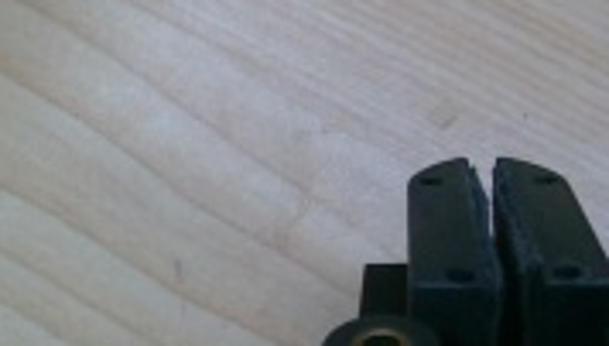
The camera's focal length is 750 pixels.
1. How far does the camera sit from the surface at (152, 251)?
12.6 cm
2. How far does the camera sit from the surface at (477, 238)?
8.2 cm
3. From the camera's point of view, is the surface at (490, 286) more than 9.8 cm away? Reply YES or NO.
NO
4. Could you check if the surface at (597, 49) is closer to the camera than 6 cm? Reply YES or NO.
NO
